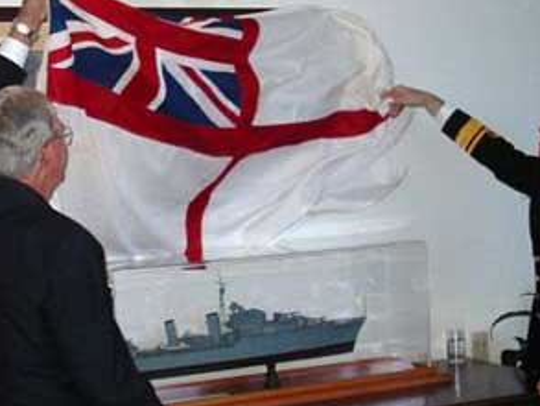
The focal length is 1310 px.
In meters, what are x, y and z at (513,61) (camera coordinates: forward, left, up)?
(4.28, -0.79, 0.46)

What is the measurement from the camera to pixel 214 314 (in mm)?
3430

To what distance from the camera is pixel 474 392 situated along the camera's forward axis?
3635 millimetres

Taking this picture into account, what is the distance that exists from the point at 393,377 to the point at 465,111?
3.11ft

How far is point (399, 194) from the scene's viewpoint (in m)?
4.06

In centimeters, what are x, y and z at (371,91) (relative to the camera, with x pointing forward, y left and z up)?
(364, -28, 31)

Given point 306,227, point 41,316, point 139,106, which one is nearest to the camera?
point 41,316

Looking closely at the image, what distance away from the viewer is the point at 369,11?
3.99 metres

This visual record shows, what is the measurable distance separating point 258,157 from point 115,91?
0.47 m

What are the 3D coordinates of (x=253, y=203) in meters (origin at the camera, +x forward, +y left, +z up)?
(3.49, 0.04, 0.00)

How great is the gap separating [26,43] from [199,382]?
46.3 inches

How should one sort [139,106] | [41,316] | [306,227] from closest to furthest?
[41,316], [139,106], [306,227]

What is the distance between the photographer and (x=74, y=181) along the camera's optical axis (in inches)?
126

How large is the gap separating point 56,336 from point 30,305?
8cm

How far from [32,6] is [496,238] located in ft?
6.31

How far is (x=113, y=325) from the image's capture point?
2.46 metres

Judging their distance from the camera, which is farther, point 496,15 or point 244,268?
point 496,15

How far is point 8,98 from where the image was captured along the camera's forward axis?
8.25 ft

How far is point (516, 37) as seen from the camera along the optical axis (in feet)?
14.1

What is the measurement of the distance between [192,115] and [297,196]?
0.40m

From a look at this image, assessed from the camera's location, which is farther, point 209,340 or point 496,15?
point 496,15

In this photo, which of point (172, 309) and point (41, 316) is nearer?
point (41, 316)

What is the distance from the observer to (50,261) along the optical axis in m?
2.42
